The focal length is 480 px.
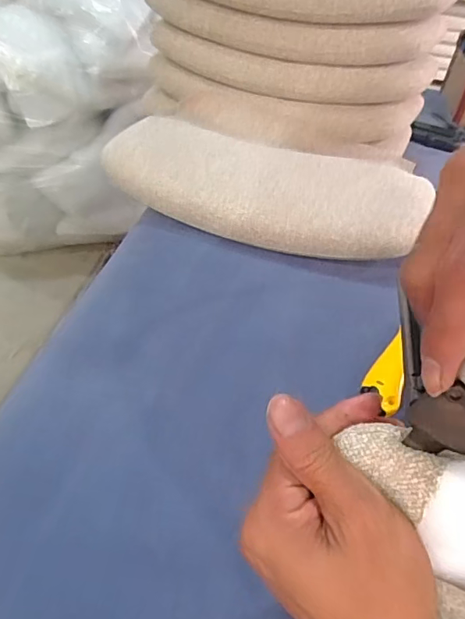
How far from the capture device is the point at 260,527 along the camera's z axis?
0.206m

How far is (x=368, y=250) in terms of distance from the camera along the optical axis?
0.565 metres

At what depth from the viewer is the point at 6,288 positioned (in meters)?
1.552

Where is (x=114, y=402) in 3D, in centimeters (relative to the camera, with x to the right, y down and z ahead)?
(-10.6, 8.4, 43.6)

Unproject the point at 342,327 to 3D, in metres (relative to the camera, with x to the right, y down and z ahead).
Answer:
(0.120, 0.020, 0.532)

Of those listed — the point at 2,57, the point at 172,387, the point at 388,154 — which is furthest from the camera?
the point at 2,57

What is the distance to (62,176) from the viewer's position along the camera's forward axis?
1414 millimetres

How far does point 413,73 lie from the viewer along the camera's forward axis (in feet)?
2.190

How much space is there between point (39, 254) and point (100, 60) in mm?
762

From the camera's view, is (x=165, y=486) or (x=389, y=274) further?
(x=389, y=274)

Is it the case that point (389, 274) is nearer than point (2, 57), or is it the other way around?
point (389, 274)

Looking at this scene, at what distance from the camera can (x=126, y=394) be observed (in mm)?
447

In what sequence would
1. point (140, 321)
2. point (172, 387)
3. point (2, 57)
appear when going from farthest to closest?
point (2, 57) > point (140, 321) > point (172, 387)

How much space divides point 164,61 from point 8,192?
2.793 feet

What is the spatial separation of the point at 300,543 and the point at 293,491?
0.022 meters

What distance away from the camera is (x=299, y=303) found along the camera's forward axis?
22.07 inches

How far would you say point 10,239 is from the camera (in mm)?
1622

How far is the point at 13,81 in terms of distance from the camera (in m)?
1.220

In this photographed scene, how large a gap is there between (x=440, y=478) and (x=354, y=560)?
4.7 cm

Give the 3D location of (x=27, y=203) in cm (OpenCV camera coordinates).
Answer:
(-62.8, -32.4, 148.5)

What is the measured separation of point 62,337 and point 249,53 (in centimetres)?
50.4

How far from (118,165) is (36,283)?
111.8 centimetres

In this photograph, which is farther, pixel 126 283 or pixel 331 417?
pixel 126 283
